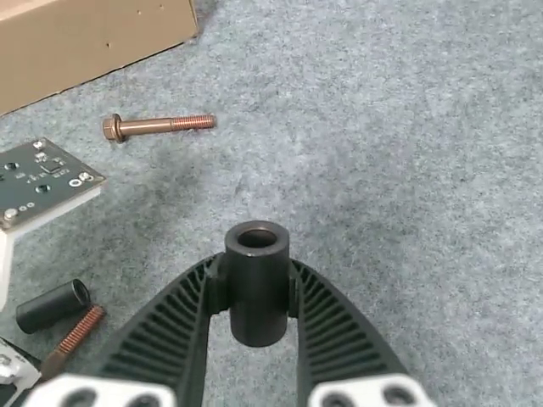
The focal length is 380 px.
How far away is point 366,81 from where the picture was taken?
0.292m

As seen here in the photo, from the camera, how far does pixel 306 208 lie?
0.822 feet

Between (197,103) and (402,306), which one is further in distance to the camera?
(197,103)

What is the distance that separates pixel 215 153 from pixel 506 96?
0.711 feet

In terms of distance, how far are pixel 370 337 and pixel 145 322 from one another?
0.054 metres

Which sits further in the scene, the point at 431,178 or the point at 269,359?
the point at 431,178

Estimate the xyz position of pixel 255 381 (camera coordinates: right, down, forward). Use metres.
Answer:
(-0.013, 0.097, 0.209)

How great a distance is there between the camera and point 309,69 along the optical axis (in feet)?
0.980

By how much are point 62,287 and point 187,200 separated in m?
0.088

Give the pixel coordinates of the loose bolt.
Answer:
(157, 125)

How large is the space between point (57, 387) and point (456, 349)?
0.204 m

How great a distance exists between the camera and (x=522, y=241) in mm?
237

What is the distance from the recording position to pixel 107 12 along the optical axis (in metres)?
0.264

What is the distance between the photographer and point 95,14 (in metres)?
0.262

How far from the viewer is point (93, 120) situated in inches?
11.25

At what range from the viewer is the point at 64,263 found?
0.240m

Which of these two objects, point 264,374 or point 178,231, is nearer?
point 264,374

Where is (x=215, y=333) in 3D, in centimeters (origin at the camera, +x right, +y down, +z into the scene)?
(-3.7, 7.4, 21.9)
